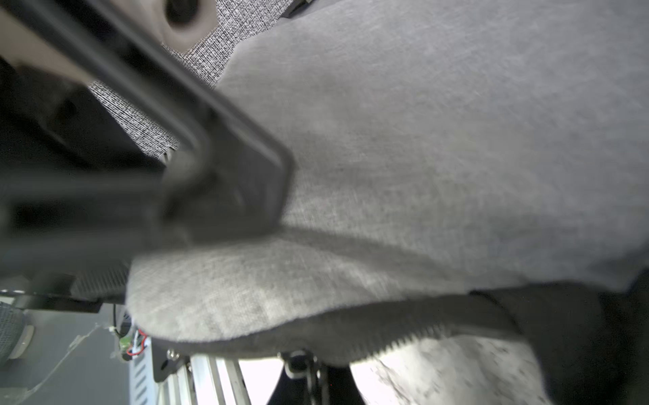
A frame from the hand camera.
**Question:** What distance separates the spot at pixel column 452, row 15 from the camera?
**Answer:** Looks like 15.3 centimetres.

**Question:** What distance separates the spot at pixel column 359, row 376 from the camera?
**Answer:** Looks like 16.3 centimetres.

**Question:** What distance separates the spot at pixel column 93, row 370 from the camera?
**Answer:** Looks like 31.0 centimetres.

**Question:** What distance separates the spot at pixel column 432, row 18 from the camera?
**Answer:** Looks like 15.7 centimetres.

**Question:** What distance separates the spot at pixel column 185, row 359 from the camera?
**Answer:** Looks like 24.4 centimetres.

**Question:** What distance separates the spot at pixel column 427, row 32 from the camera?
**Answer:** Looks like 15.4 centimetres.

